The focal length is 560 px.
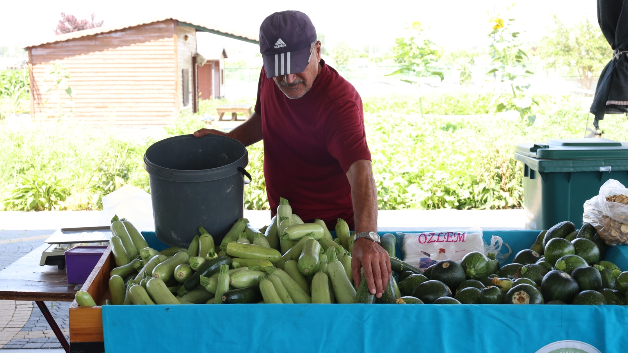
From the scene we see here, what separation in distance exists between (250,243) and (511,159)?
6.00 m

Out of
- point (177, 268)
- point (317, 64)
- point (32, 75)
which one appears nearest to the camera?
point (177, 268)

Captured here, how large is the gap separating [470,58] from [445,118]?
16.1 feet

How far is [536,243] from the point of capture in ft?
8.47

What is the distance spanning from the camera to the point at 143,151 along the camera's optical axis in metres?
8.79

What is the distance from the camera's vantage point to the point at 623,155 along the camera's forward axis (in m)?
4.01

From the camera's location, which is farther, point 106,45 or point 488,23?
point 106,45

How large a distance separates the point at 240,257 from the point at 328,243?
1.31ft

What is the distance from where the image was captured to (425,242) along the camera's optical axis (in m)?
2.62

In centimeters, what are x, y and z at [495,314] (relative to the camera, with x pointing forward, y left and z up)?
(184, -59, -45)

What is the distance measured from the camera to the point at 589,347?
1858mm

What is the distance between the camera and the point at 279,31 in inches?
90.9

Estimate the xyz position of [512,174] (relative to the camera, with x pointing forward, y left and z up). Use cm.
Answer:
(754, -267, 3)

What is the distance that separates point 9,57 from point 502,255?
32890mm

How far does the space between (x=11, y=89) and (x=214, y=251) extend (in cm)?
1491

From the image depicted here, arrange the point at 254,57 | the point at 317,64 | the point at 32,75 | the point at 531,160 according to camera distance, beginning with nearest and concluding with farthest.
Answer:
the point at 317,64 < the point at 531,160 < the point at 32,75 < the point at 254,57

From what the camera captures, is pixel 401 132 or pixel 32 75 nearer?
pixel 401 132

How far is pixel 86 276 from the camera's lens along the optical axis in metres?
2.52

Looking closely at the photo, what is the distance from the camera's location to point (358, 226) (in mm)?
2235

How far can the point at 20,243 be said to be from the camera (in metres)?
6.23

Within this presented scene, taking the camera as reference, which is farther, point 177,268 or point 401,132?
point 401,132

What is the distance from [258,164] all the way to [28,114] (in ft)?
37.0

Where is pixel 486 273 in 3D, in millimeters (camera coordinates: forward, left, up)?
(2287, -701, -393)
